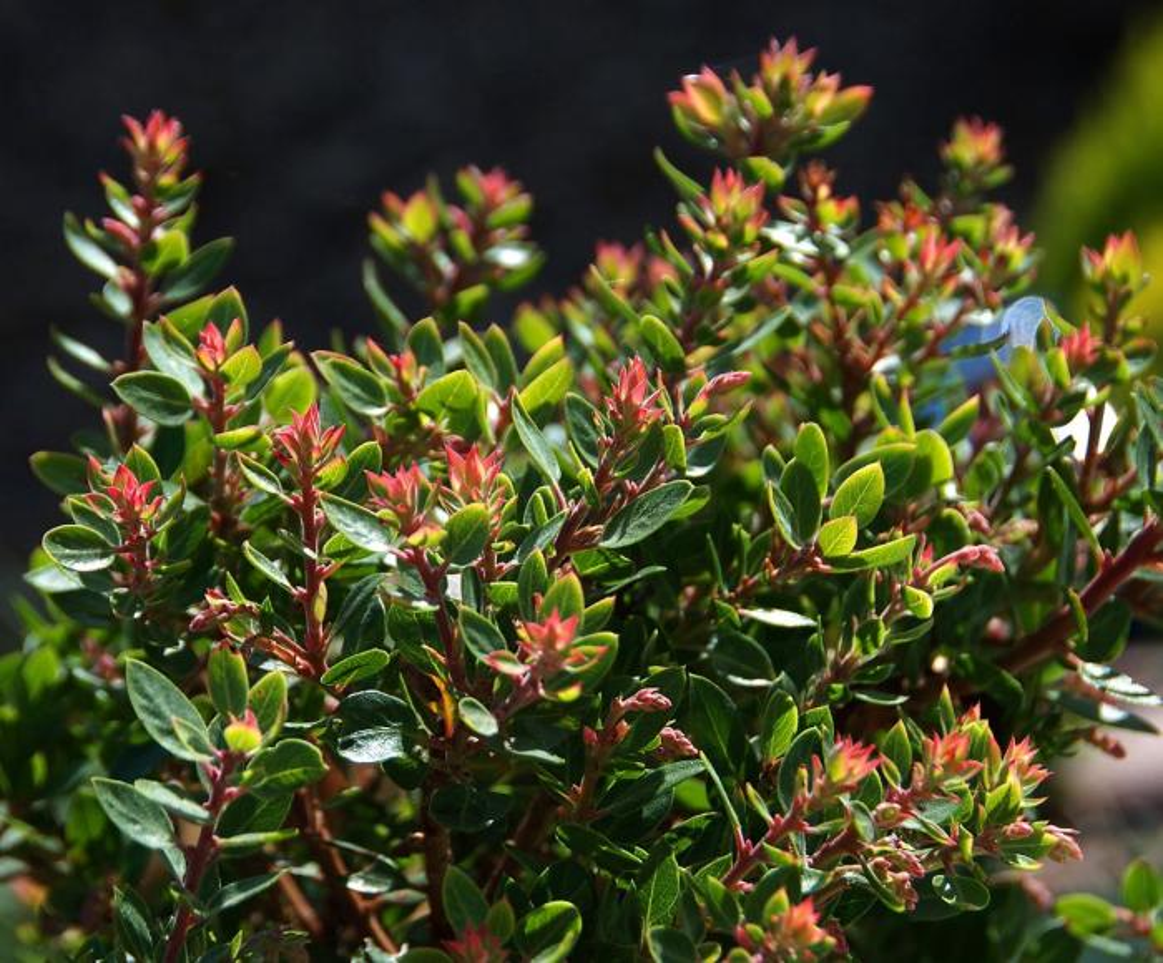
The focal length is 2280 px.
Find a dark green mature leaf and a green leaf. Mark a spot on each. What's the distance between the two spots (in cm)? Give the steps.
Dark green mature leaf: pixel (166, 713), depth: about 40.3 cm
Green leaf: pixel (648, 786), depth: about 43.1 cm
Difference in the image plane: about 8.8 cm
Depth difference = 43.1 - 40.3 = 2.8 cm
Straight-line distance = sqrt(difference in the image plane^2 + depth difference^2) = sqrt(8.8^2 + 2.8^2) = 9.2 cm
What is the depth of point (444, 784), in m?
0.440
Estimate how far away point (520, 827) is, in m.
0.480
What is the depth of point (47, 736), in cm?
51.9
